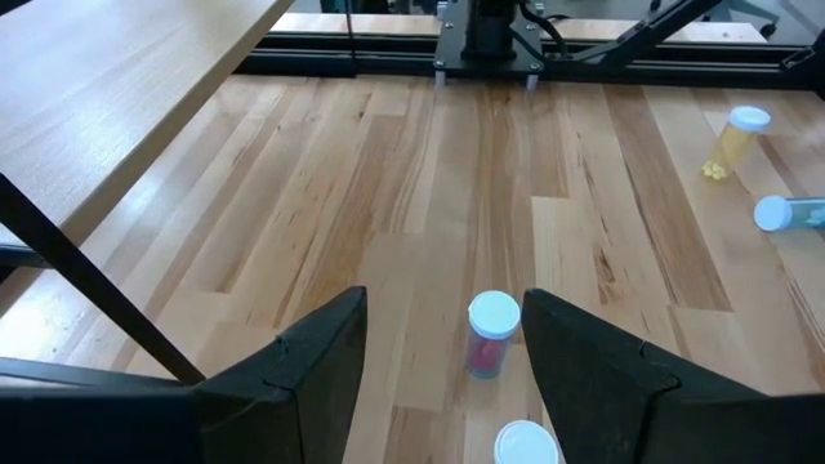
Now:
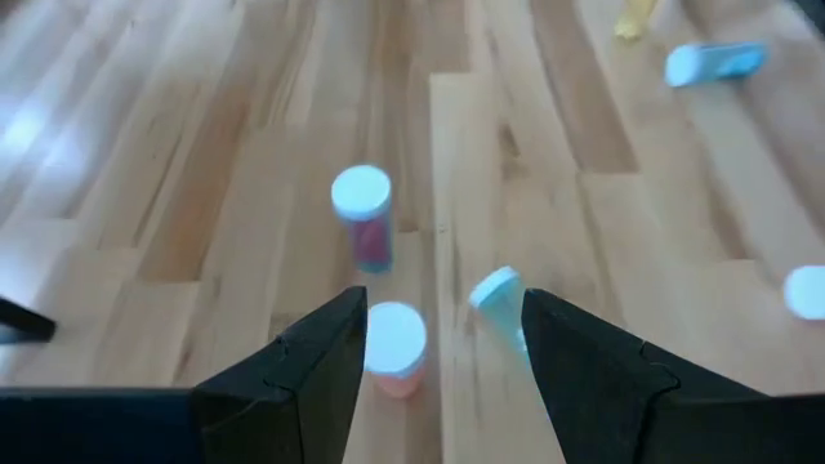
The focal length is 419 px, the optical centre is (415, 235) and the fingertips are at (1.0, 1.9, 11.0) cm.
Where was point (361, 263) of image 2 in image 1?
[475, 370]
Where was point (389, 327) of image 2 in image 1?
[526, 444]
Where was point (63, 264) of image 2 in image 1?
[218, 335]
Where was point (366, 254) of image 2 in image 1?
[484, 363]
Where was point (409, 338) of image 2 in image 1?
[541, 456]
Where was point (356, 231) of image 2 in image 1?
[479, 343]
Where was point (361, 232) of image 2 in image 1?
[483, 344]
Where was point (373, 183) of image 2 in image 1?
[505, 308]
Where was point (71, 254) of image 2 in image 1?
[224, 327]
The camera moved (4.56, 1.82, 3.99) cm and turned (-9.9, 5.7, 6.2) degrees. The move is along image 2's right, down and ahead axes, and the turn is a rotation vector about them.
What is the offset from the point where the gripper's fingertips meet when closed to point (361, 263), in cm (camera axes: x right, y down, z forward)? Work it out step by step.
Same point in image 1: (475, 370)
Lens distortion: small
With the camera's turn undone = (475, 370) rotated by (9.9, -5.7, -6.2) degrees = (441, 288)
Disparity in x = 441 − 361 = 80 px
Pixels from centre = 441 − 415 = 26 px
Depth = (focal length × move right − pixels from centre × move ahead) ÷ disparity = (419 × 4.56 − 26 × 3.99) ÷ 80 = (1910.64 − 103.74) ÷ 80 = 1806.9 ÷ 80 = 22.6 cm
Right of the camera = (x − centre x) × depth ÷ focal length = (361 − 415) × 22.6 ÷ 419 = -2.9 cm
Down from the camera = (y − centre y) × depth ÷ focal length = (263 − 235) × 22.6 ÷ 419 = 1.5 cm
From the fingertips = (right, down, depth) − fingertips = (-2.9, 1.5, 22.6) − (1.0, 1.9, 11.0) = (-3.9, -0.4, 11.6) cm
Between the fingers? no
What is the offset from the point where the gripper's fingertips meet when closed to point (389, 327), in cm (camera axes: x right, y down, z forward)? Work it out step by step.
Same point in image 1: (526, 444)
Lens distortion: small
With the camera's turn undone = (526, 444) rotated by (9.9, -5.7, -6.2) degrees = (493, 347)
Disparity in x = 493 − 389 = 104 px
Pixels from centre = 493 − 415 = 78 px
Depth = (focal length × move right − pixels from centre × move ahead) ÷ disparity = (419 × 4.56 − 78 × 3.99) ÷ 104 = (1910.64 − 311.22) ÷ 104 = 1599.42 ÷ 104 = 15.4 cm
Right of the camera = (x − centre x) × depth ÷ focal length = (389 − 415) × 15.4 ÷ 419 = -1.0 cm
Down from the camera = (y − centre y) × depth ÷ focal length = (327 − 235) × 15.4 ÷ 419 = 3.4 cm
From the fingertips = (right, down, depth) − fingertips = (-1.0, 3.4, 15.4) − (1.0, 1.9, 11.0) = (-2.0, 1.5, 4.4) cm
Between the fingers? no
